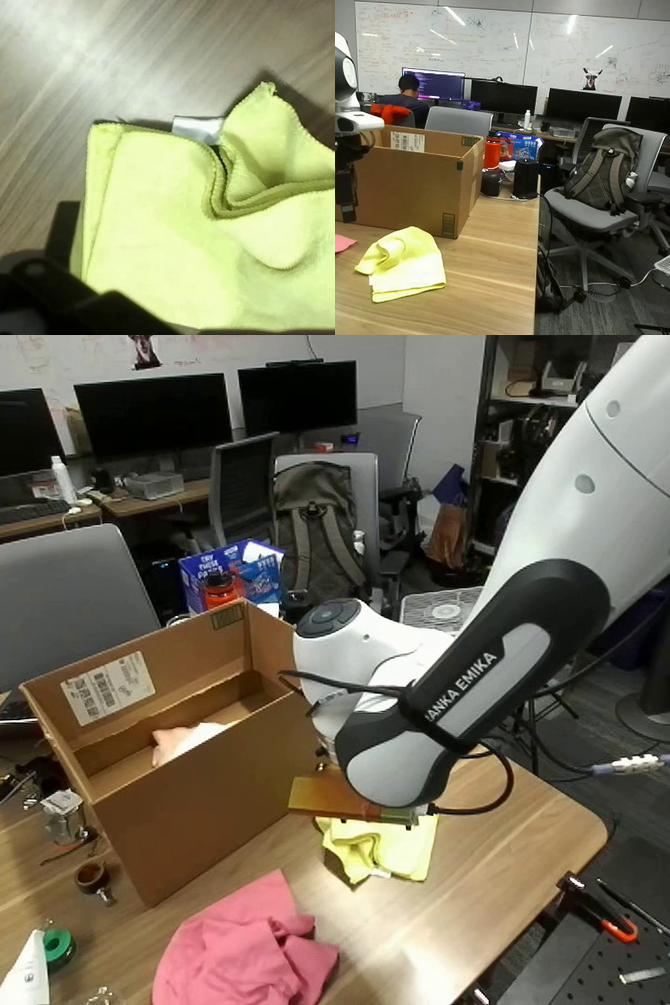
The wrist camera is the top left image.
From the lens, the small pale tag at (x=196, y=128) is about 338 millimeters away.
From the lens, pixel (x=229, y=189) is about 320 millimeters away.
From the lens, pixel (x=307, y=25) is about 307 millimeters away.
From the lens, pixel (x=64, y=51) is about 317 millimeters away.
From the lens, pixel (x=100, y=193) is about 356 millimeters away.
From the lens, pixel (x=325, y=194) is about 298 millimeters away.
